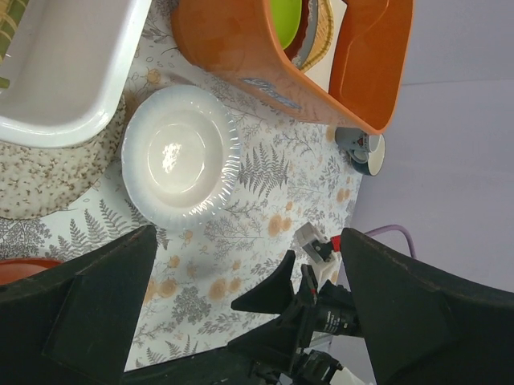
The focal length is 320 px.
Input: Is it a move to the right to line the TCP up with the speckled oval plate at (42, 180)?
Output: No.
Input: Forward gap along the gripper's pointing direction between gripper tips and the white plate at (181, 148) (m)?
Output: Approximately 0.231 meters.
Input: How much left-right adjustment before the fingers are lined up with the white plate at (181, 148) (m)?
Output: Around 0.092 meters to the left.
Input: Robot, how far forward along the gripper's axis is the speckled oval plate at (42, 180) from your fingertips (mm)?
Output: Around 124 millimeters forward.
